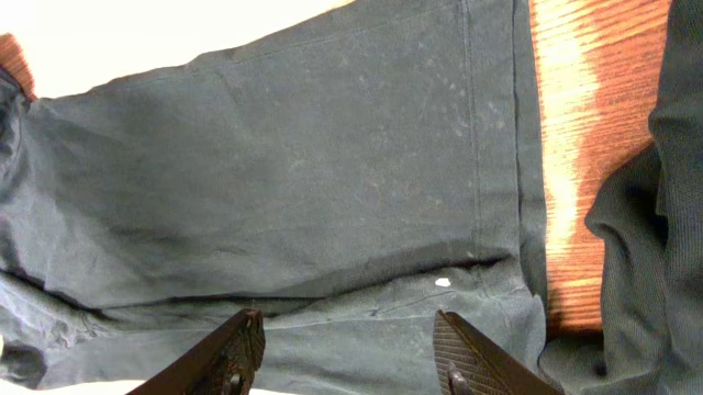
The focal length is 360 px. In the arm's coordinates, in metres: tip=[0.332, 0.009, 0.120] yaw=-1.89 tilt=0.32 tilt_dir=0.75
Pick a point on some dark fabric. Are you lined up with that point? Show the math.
Dark fabric: at (645, 215)
Where the gripper would land: (410, 197)
Gap right in the image ≈ 0.113 m
Gap up in the image ≈ 0.007 m, after correcting for the viewing angle (in raw pixels, the point is below the landing spot)
Image right, in the arm's axes = (cos(yaw), sin(yaw)) = (cos(-1.89), sin(-1.89)) = (-0.314, -0.949)
Image up, in the arm's axes = (-sin(yaw), cos(yaw)) = (0.949, -0.314)
Move = gap right × image right + gap up × image up = 0.113 × (-0.314, -0.949) + 0.007 × (0.949, -0.314) = (-0.029, -0.109) m
Target = tip + move = (0.332, 0.009) + (-0.029, -0.109) = (0.303, -0.100) m
Distance to move = √((-0.029)² + (-0.109)²) = 0.113 m
Lined up (within 0.02 m)? 0.113 ≥ 0.02, so no
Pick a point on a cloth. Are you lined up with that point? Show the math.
Cloth: at (289, 177)
Where the gripper would land: (410, 197)
Gap right in the image ≈ -0.080 m
Gap up in the image ≈ 0.007 m
Image right, in the arm's axes = (cos(yaw), sin(yaw)) = (cos(-1.89), sin(-1.89)) = (-0.314, -0.949)
Image up, in the arm's axes = (-sin(yaw), cos(yaw)) = (0.949, -0.314)
Move = gap right × image right + gap up × image up = -0.080 × (-0.314, -0.949) + 0.007 × (0.949, -0.314) = (0.032, 0.074) m
Target = tip + move = (0.332, 0.009) + (0.032, 0.074) = (0.364, 0.083) m
Distance to move = √(0.032² + 0.074²) = 0.081 m
Lined up (within 0.02 m)? 0.081 ≥ 0.02, so no
